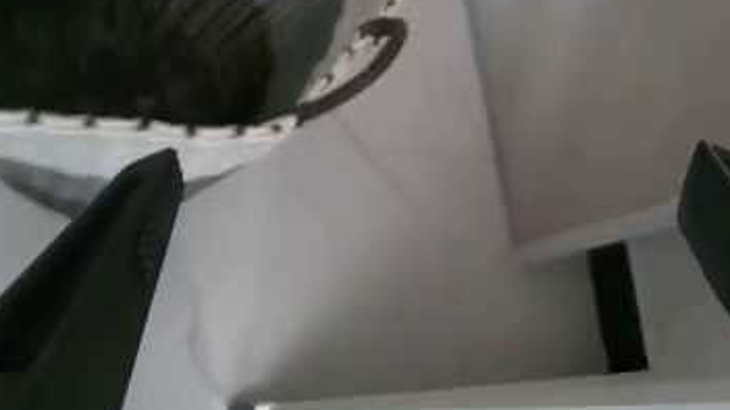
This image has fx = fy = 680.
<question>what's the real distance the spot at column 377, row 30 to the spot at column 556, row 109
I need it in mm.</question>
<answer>Approximately 682 mm.</answer>
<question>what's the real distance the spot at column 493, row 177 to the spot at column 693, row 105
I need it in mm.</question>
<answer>Approximately 371 mm.</answer>
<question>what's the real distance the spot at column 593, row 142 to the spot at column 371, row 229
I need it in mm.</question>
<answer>Approximately 402 mm.</answer>
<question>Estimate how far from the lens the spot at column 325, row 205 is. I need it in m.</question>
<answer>1.036 m.</answer>
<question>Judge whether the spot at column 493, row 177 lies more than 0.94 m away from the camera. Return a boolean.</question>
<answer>True</answer>
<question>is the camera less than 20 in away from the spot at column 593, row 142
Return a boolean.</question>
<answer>False</answer>
